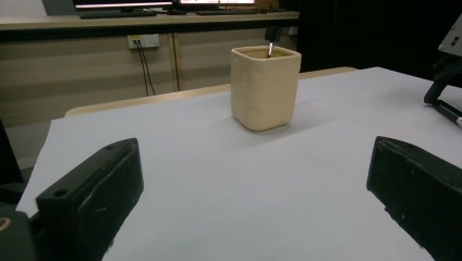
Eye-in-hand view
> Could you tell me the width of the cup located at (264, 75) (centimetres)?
Approximately 9.4 centimetres
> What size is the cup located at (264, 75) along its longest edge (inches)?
Approximately 5.3 inches
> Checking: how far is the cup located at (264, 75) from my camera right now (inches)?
Approximately 12.0 inches
